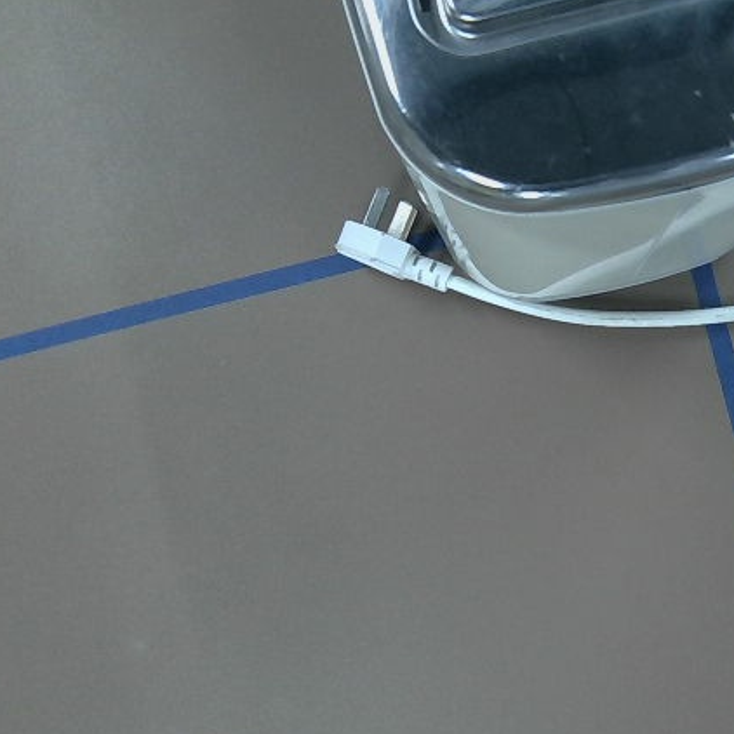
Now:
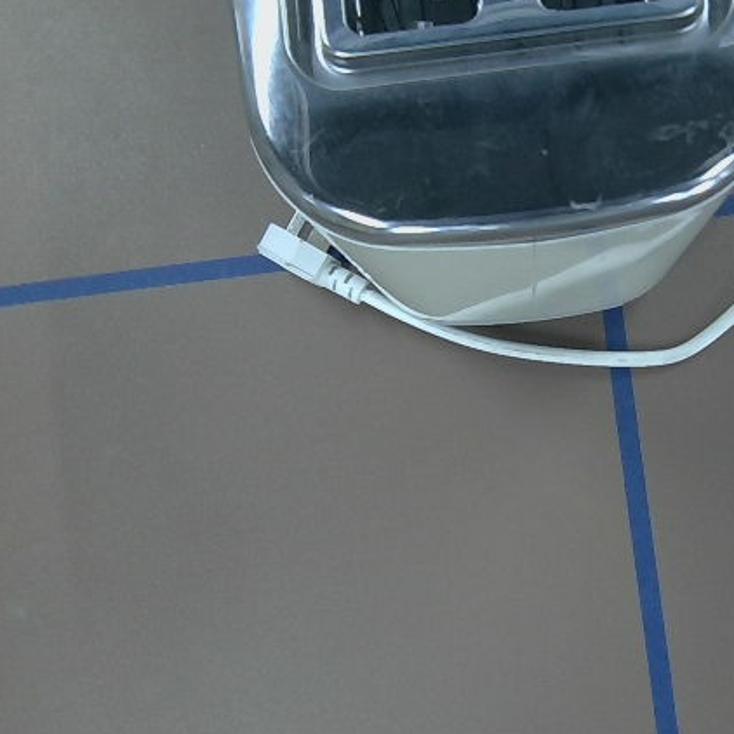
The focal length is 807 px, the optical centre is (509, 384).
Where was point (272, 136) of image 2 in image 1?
[408, 112]
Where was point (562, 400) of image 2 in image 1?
[661, 365]
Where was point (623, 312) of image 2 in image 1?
[712, 268]
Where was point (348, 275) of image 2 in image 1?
[432, 264]
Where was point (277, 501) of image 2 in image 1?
[385, 503]
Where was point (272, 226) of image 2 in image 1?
[348, 223]
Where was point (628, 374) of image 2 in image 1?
[726, 331]
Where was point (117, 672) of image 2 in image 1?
[245, 694]
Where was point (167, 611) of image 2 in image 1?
[288, 627]
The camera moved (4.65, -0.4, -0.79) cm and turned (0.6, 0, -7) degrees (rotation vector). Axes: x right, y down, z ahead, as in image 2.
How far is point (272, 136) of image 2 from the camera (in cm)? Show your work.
Match in image 1: (408, 112)
Lens distortion: small
Corrected for the turn = (408, 112) rotated by (-0.6, 0, 7) degrees = (442, 111)
Parallax in x = 442 - 272 = 170 px
Pixels from centre = 442 - 509 = -67 px
Depth = (focal length * move right - pixels from centre * move ahead) / parallax = (807 * 4.65 - (-67) * (-0.79)) / 170 = (3752.55 - 52.93) / 170 = 3699.62 / 170 = 21.8 cm
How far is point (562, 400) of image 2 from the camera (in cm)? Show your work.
Match in image 1: (661, 365)
Lens distortion: small
Corrected for the turn = (661, 365) rotated by (-0.6, 0, 7) degrees = (662, 392)
Parallax in x = 662 - 562 = 100 px
Pixels from centre = 662 - 509 = 153 px
Depth = (focal length * move right - pixels from centre * move ahead) / parallax = (807 * 4.65 - 153 * (-0.79)) / 100 = (3752.55 - (-120.87)) / 100 = 3873.42 / 100 = 38.7 cm
